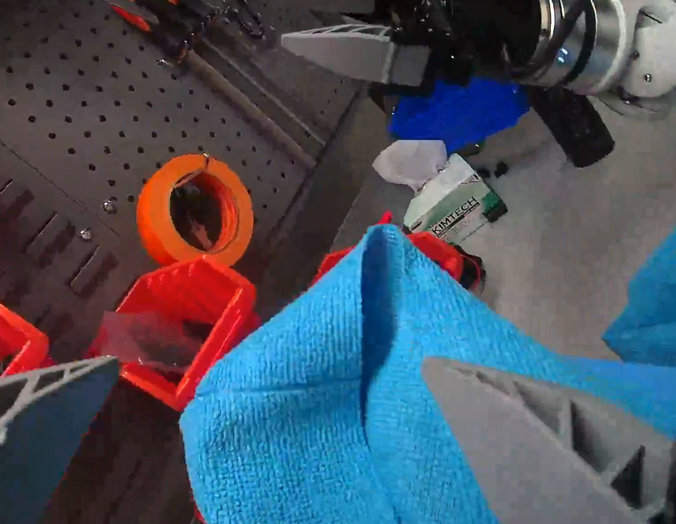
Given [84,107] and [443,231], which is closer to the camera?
[84,107]

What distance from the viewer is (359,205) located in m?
0.62

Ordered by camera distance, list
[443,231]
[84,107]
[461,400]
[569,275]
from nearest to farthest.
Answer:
[461,400] → [84,107] → [569,275] → [443,231]

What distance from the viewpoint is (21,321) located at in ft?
0.77

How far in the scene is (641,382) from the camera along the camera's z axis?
15.2cm

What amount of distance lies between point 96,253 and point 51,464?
0.38m

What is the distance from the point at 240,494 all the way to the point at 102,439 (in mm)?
310

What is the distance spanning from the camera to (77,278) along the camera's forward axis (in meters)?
0.40

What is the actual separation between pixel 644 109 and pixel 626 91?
1.9cm

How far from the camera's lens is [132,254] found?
0.43 meters

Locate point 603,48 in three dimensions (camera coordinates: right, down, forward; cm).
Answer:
(17.6, -13.6, 28.7)

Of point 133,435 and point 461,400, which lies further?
point 133,435

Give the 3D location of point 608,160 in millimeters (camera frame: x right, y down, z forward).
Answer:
(339, -123, 571)

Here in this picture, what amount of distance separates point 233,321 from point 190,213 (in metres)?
0.18

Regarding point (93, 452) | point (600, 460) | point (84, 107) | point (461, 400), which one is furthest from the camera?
point (84, 107)

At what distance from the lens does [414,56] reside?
0.25m

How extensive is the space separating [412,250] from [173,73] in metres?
0.44

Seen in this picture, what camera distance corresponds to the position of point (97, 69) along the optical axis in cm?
43.7

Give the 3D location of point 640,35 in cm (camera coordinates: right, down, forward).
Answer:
(20.1, -14.5, 28.2)

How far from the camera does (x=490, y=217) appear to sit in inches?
25.17

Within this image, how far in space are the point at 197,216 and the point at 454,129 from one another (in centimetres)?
37.1

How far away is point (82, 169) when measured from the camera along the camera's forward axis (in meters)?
0.41

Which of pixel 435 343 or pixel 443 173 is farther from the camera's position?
pixel 443 173
